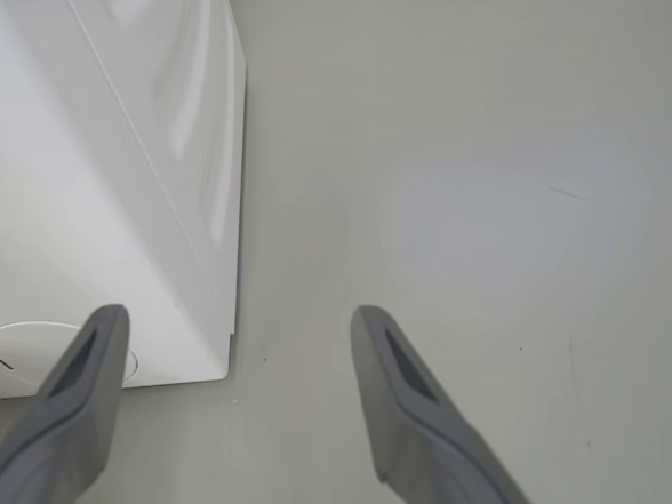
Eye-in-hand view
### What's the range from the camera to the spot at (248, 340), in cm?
About 45.6 centimeters.

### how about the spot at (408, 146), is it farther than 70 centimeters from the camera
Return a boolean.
False

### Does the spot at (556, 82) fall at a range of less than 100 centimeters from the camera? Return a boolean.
True

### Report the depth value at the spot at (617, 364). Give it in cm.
About 41.0 centimeters.

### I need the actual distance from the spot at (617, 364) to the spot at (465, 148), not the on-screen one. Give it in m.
About 0.221 meters.

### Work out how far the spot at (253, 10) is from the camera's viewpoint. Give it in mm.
About 747 millimeters.

